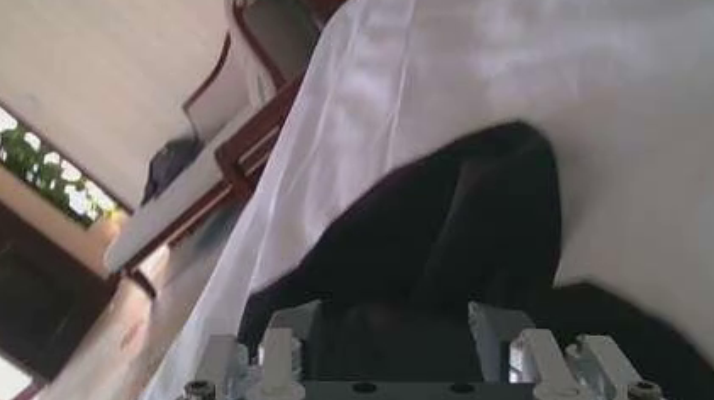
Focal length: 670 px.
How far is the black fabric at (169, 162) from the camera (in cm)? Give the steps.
True size ≈ 43.5 cm
Edge pixels: (145, 187), (195, 136)
Apparent size = √((195 − 145)² + (187 − 136)²) = 71 px
Distance = focal length × true size / apparent size = 670 × 43.5 / 71 = 410.5 cm
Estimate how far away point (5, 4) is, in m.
3.842
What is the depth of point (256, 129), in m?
1.771
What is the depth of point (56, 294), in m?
4.738
